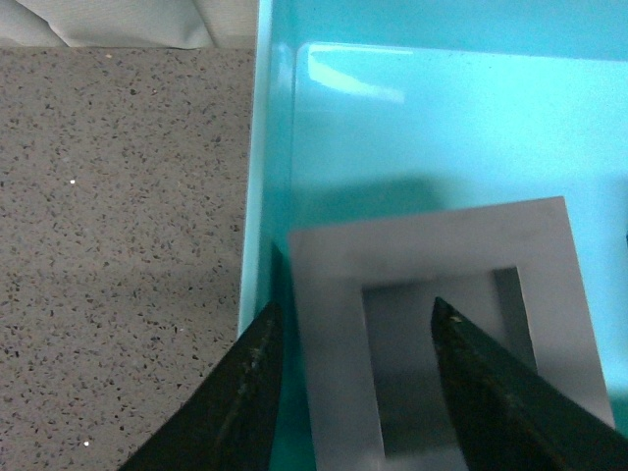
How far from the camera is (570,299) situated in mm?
120

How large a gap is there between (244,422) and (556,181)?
0.219 metres

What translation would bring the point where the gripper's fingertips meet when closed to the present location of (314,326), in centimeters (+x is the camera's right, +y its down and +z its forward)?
(-1.0, 0.7, 1.3)

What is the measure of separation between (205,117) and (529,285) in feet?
0.578

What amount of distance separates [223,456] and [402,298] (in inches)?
3.09

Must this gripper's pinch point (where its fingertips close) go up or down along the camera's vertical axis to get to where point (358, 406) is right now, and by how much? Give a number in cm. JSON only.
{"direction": "down", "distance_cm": 2.9}

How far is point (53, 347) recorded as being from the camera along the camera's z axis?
0.185 meters

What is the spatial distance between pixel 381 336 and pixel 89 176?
0.172 meters

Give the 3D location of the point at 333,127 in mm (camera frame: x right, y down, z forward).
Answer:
(11, -62, 213)

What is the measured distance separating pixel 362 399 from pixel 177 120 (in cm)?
17.4

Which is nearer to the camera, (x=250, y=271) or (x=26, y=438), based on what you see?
(x=250, y=271)

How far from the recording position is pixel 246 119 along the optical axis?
0.215 meters

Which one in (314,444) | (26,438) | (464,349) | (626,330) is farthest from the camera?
(626,330)

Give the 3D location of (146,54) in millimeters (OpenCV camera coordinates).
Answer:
(-93, -105, 218)

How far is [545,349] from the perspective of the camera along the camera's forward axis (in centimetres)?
11.7

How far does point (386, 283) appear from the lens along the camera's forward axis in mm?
118

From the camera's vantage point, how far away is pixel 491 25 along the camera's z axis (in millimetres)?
204

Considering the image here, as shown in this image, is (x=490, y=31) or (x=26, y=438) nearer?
(x=26, y=438)

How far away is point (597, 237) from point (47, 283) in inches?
11.28

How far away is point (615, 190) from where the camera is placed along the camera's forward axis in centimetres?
21.7

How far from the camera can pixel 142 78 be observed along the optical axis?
0.707ft

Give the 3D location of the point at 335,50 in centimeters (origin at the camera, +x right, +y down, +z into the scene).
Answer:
(1.2, -10.7, 21.9)

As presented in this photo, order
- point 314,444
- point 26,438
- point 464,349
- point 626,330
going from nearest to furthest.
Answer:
1. point 464,349
2. point 314,444
3. point 26,438
4. point 626,330

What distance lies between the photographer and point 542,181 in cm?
21.5

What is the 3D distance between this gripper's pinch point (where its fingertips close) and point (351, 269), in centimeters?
2.0

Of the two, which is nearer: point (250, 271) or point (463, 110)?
point (250, 271)

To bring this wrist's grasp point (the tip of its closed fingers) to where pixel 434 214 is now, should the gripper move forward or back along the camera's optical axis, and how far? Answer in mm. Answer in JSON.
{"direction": "forward", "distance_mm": 22}
